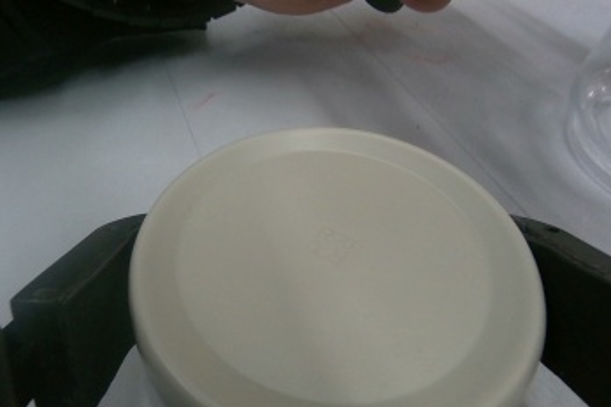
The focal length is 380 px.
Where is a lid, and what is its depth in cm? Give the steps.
Position in the image: (337, 271)
Edges: (130, 274), (538, 274)
Size in pixels = 538 - 130 = 408 px
Physical size ≈ 7.5 cm
Distance from the camera = focal length · physical size / size in pixels = 380 · 7.5 / 408 = 7.0 cm
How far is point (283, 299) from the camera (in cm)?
6.7
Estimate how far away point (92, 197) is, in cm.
14.1
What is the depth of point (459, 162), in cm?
13.9
